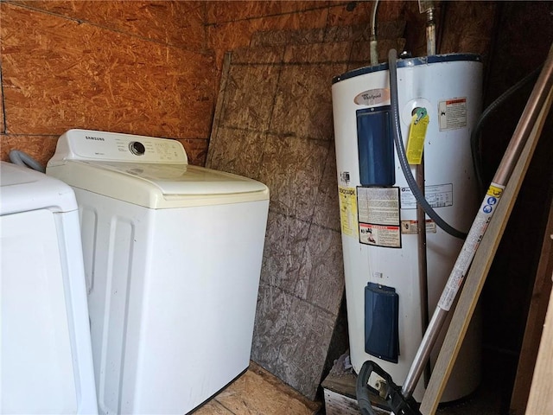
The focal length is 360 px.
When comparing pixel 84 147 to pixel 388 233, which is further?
pixel 84 147

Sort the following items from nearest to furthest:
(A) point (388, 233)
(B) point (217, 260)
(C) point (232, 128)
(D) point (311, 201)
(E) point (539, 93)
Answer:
(E) point (539, 93)
(A) point (388, 233)
(B) point (217, 260)
(D) point (311, 201)
(C) point (232, 128)

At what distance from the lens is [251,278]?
5.24ft

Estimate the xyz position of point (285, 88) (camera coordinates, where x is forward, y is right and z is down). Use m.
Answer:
(1.77, 0.04, -0.59)

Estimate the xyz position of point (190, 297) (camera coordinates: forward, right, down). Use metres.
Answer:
(1.30, -0.31, 0.33)

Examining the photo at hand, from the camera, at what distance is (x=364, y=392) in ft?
3.37

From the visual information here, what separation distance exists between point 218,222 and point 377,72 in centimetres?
75

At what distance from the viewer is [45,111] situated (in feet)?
4.78

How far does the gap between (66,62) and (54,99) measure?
0.55 ft

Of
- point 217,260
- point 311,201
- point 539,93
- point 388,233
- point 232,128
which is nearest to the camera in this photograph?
point 539,93

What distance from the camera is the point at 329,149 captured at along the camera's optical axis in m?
1.60

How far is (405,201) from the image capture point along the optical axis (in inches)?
44.3

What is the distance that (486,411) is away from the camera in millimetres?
1218

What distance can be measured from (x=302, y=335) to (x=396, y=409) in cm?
66

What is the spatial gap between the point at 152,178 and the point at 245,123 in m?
0.83

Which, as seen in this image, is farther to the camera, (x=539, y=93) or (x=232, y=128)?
(x=232, y=128)

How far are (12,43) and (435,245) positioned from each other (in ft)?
5.51

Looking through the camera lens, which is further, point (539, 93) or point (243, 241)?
point (243, 241)

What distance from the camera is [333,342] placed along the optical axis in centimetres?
154

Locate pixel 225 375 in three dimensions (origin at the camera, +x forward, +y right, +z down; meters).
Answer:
(1.59, -0.22, 0.75)

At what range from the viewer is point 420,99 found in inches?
41.8

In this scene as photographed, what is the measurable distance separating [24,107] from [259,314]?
135 centimetres

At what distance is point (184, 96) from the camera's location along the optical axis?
1.98 m
